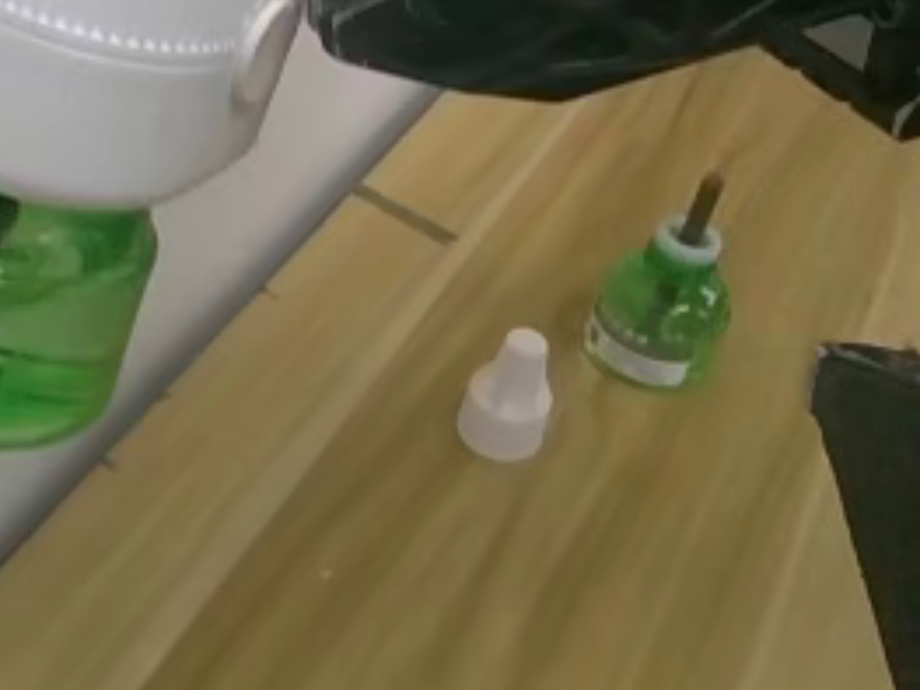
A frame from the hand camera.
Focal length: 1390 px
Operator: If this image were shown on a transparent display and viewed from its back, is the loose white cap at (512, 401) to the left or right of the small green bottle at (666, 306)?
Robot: right
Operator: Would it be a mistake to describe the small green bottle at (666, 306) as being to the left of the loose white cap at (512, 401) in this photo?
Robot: yes
